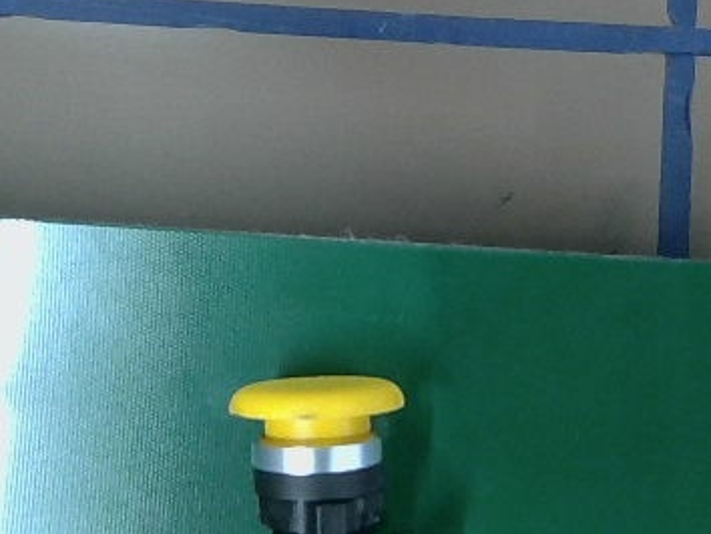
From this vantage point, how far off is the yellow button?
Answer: Approx. 8.2 inches.
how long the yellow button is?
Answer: Approx. 1.5 inches.
